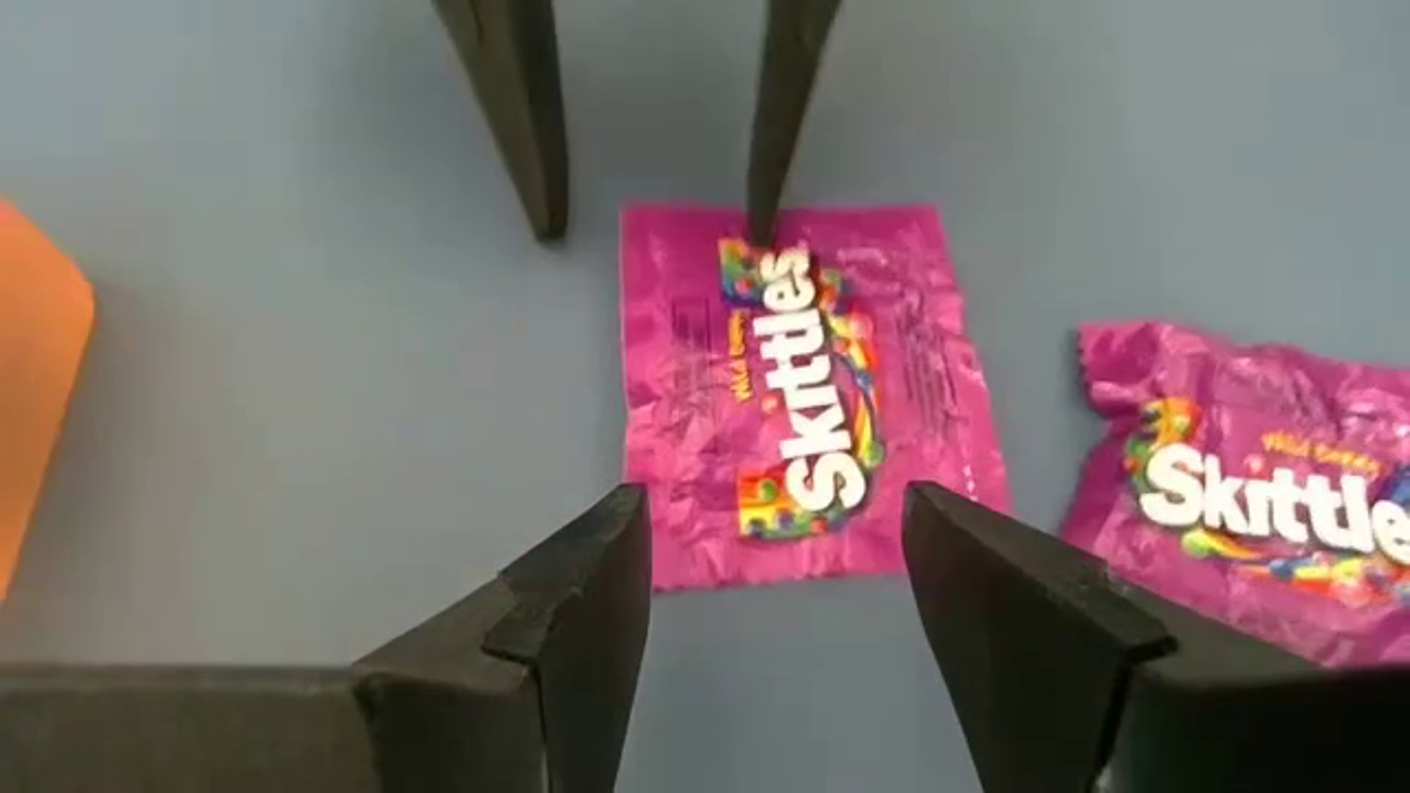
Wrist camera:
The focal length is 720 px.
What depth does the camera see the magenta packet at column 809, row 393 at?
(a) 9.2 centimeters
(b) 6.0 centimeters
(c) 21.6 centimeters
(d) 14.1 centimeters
(d)
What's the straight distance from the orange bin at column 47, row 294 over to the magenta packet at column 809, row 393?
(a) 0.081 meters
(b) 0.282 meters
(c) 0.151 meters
(c)
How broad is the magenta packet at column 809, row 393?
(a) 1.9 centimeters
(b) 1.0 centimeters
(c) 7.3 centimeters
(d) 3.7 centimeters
(c)
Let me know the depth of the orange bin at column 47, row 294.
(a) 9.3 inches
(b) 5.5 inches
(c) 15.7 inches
(b)
